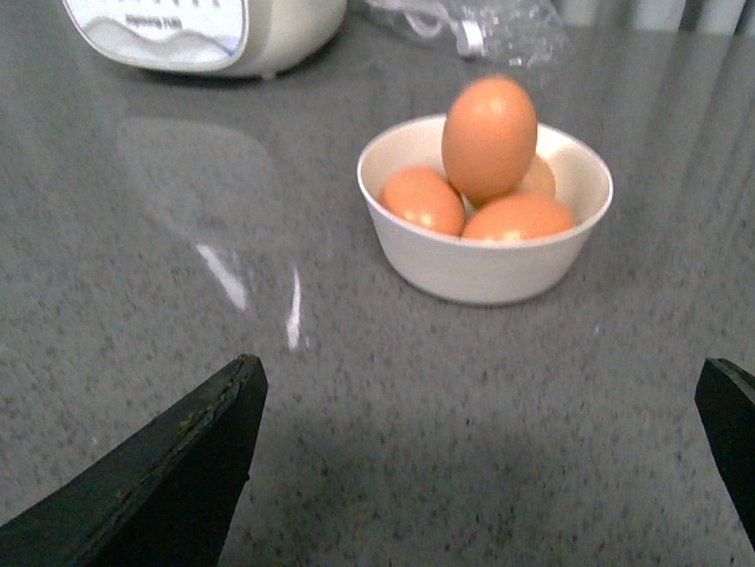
the bowl observed depth (cm) ... 22.3
the egg at (491, 119) est. width (cm) ... 4.2
